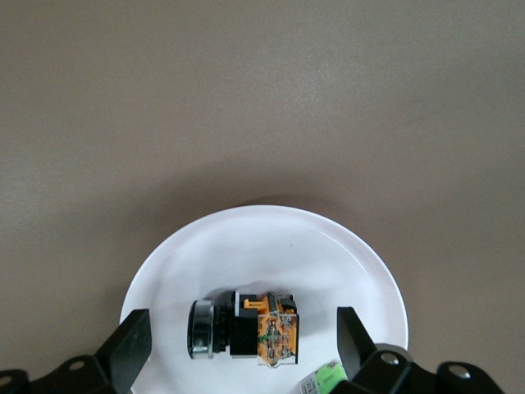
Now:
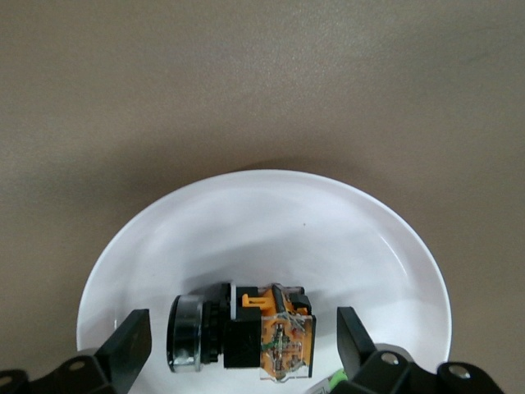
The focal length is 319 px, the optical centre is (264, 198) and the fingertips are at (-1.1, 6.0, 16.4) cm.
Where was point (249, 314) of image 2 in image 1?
[248, 313]
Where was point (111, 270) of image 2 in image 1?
[145, 282]
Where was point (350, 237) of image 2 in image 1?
[327, 255]
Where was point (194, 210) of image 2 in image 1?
[208, 235]
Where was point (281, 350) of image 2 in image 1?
[274, 341]
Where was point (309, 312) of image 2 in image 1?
[295, 312]
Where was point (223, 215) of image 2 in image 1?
[230, 239]
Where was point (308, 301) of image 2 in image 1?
[294, 304]
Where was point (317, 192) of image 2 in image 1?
[301, 221]
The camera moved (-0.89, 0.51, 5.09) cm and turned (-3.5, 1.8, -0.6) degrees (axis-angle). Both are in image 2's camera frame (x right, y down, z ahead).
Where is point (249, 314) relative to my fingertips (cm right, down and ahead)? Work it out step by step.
Same point in image 1: (248, 313)
Lens distortion: small
With the camera's turn undone = (248, 313) rotated by (3.5, -1.8, 0.6) degrees = (237, 291)
Shift in y = 291 - 314 = -23 px
Pixels from centre = 291 - 198 = 93 px
Depth = (focal length * move down - pixels from centre * move ahead) / shift = (319 * 0.51 - 93 * 5.09) / (-23) = (162.69 - 473.37) / (-23) = -310.68 / (-23) = 13.5 cm
Right of the camera = (x - centre x) * depth / focal length = (249 - 264) * 13.5 / 319 = -0.6 cm
Down from the camera = (y - centre y) * depth / focal length = (314 - 198) * 13.5 / 319 = 4.9 cm
Offset = (right, down, depth) - fingertips = (-0.6, 4.9, 13.5) - (-1.1, 6.0, 16.4) = (0.5, -1.1, -2.9) cm
Would closing now pinch that exact spot? maybe
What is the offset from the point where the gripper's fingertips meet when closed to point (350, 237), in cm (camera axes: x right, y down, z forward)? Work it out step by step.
Same point in image 1: (327, 255)
Lens distortion: small
With the camera's turn undone = (327, 255) rotated by (3.5, -1.8, 0.6) degrees = (316, 235)
Shift in x = 316 - 350 = -34 px
Pixels from centre = 316 - 264 = 52 px
Depth = (focal length * move right - pixels from centre * move ahead) / shift = (319 * (-0.89) - 52 * 5.09) / (-34) = (-283.91 - 264.68) / (-34) = -548.59 / (-34) = 16.1 cm
Right of the camera = (x - centre x) * depth / focal length = (350 - 264) * 16.1 / 319 = 4.3 cm
Down from the camera = (y - centre y) * depth / focal length = (237 - 198) * 16.1 / 319 = 2.0 cm
Offset = (right, down, depth) - fingertips = (4.3, 2.0, 16.1) - (-1.1, 6.0, 16.4) = (5.4, -4.0, -0.3) cm
Would closing now pinch that exact spot? no
